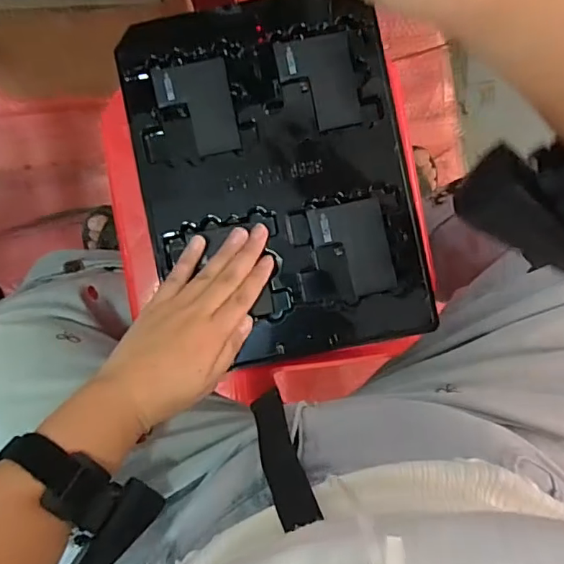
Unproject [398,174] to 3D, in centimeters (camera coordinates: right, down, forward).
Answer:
(9.5, -8.8, 42.1)

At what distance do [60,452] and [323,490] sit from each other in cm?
16.3

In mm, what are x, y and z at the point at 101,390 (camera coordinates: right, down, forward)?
(-125, 75, 356)

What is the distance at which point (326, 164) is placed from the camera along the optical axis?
1.381 feet

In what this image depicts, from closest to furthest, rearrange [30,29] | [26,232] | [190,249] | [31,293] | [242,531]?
[242,531], [190,249], [31,293], [30,29], [26,232]

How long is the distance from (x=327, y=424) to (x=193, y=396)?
0.325ft

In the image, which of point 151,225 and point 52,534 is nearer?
point 52,534

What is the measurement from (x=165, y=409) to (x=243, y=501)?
0.087 meters

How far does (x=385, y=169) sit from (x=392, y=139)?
1.03 inches

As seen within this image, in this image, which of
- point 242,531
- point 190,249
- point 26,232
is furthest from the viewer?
point 26,232

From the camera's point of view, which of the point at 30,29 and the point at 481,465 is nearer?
the point at 481,465

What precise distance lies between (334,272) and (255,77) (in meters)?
0.173

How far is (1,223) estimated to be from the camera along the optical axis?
3.476 ft

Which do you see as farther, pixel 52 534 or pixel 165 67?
pixel 165 67

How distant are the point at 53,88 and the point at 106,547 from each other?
32.42 inches

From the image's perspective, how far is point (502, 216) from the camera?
0.689 ft

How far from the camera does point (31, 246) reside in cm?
100.0

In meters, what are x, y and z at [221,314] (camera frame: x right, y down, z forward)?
(-0.046, 0.025, 0.388)

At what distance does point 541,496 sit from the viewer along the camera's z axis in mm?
309

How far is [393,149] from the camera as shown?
0.422m

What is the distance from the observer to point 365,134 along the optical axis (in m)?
0.425

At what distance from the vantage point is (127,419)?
355 millimetres

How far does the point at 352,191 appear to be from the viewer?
0.421 meters
